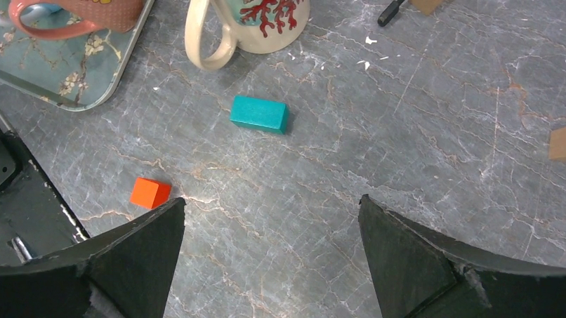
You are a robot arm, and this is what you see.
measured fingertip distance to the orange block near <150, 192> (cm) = 18
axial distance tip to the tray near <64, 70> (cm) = 23
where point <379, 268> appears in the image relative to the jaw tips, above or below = below
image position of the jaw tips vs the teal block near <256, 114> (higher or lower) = lower
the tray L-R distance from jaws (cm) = left: 24
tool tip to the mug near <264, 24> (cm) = 19
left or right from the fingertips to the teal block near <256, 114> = left
